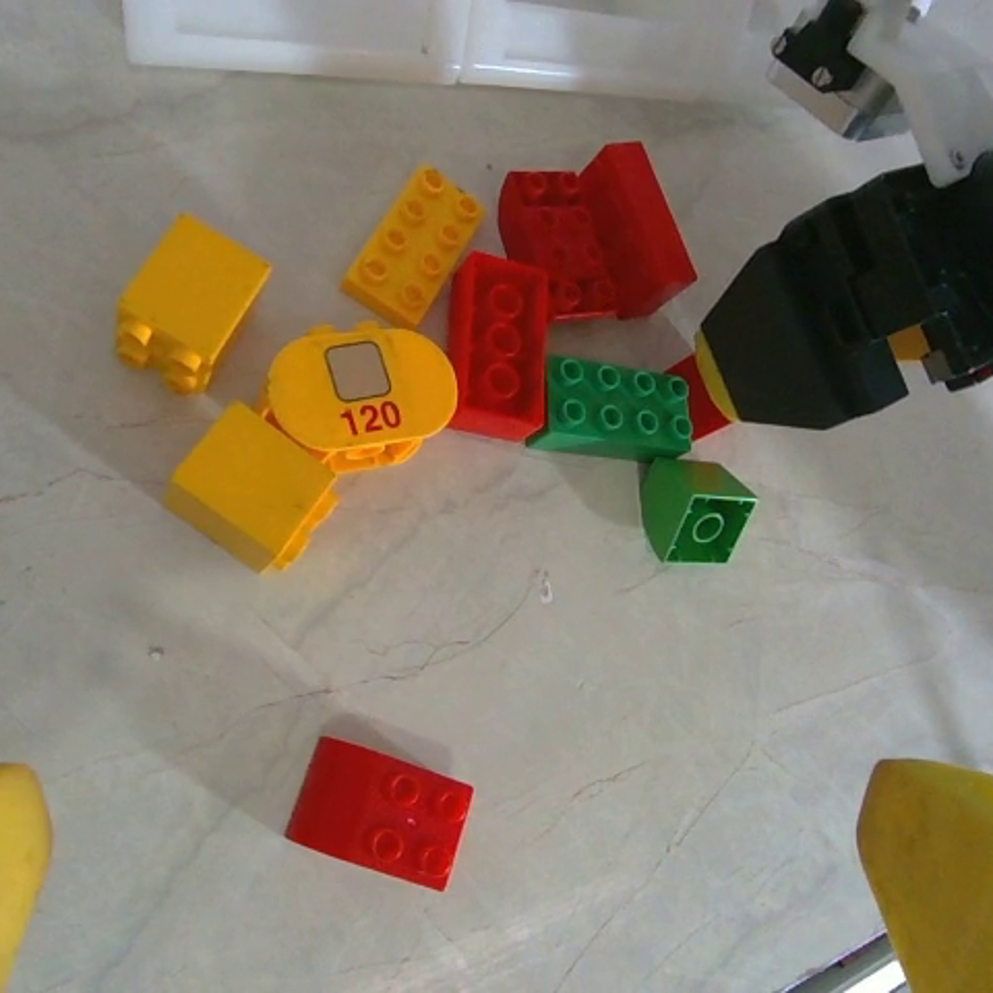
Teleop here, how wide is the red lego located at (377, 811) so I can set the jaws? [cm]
3.2
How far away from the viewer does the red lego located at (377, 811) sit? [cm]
24.1
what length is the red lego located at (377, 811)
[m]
0.050
